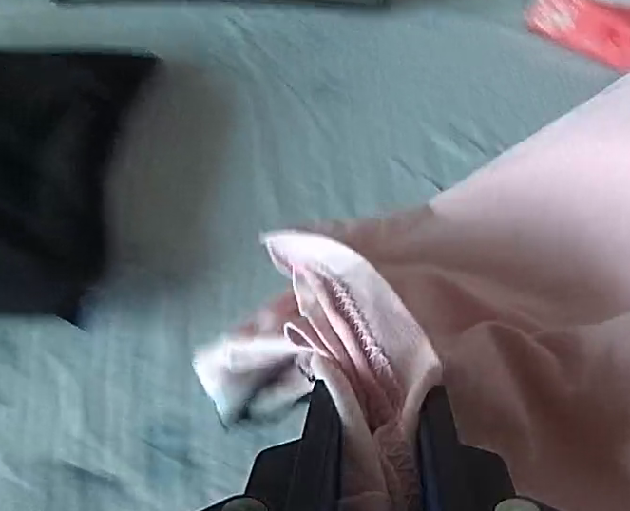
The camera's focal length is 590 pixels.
The camera is separated from the surface at (397, 73) by 16.1 inches.
Relative to the camera, the surface at (268, 143) sits at a depth of 14.2 inches.
Depth-wise, of the surface at (42, 490) and the surface at (38, 96), the nearer is the surface at (42, 490).
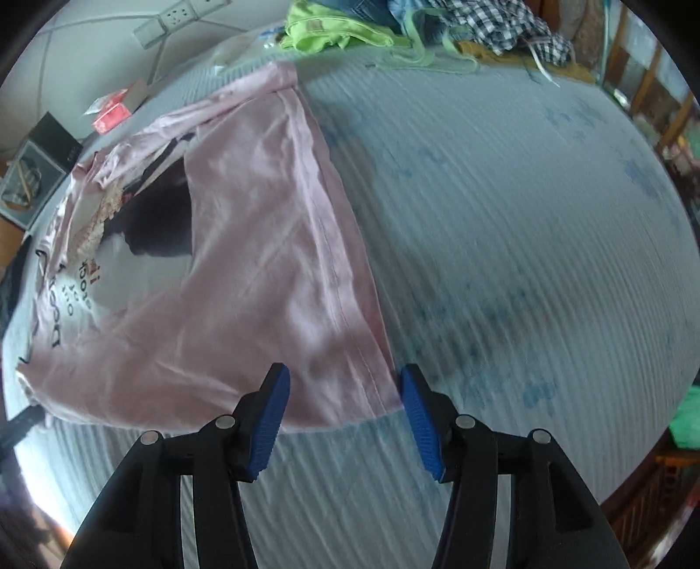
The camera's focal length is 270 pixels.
The camera is separated from the surface at (278, 410) by 3.8 inches.
Relative to the camera, the surface at (436, 208) sits at a depth of 5.9 inches.
Depth-wise, of the surface at (215, 129) and the surface at (297, 507), the nearer is the surface at (297, 507).
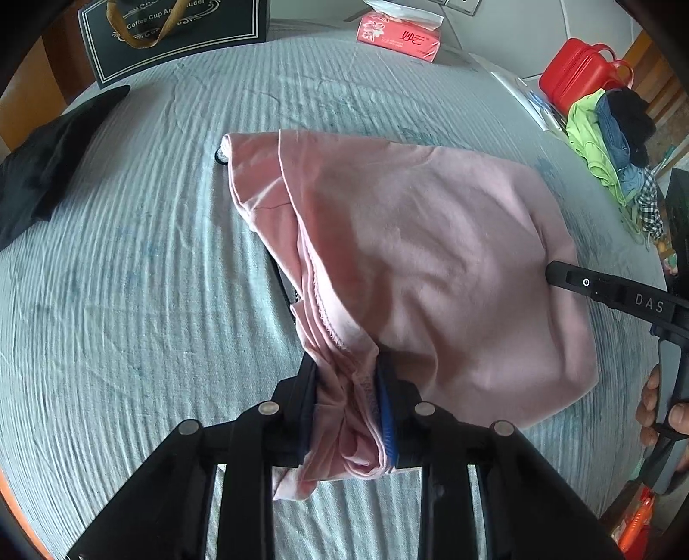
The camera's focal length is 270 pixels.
The camera is separated from the surface at (411, 421) by 2.7 inches.
Relative to the camera, the surface at (463, 231) sits at a depth of 5.4 inches.
Depth-wise, of the surface at (396, 387) and the surface at (197, 332), the nearer is the surface at (396, 387).
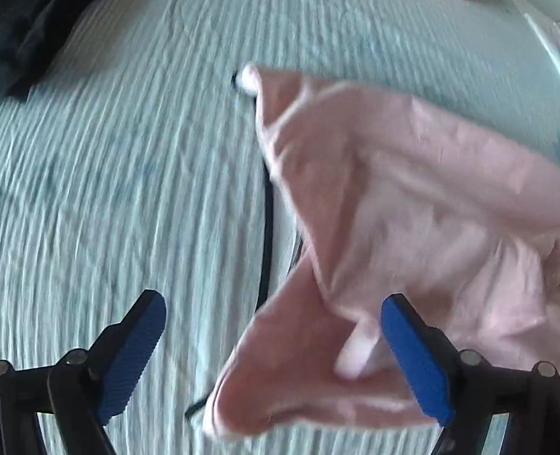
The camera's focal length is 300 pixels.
The camera is separated from the surface at (494, 290) by 6.0 inches.
Relative to the camera, the surface at (75, 290) sits at a depth of 5.8 inches.
Depth-wise, of the surface at (52, 267) and the surface at (439, 15), the nearer is the surface at (52, 267).
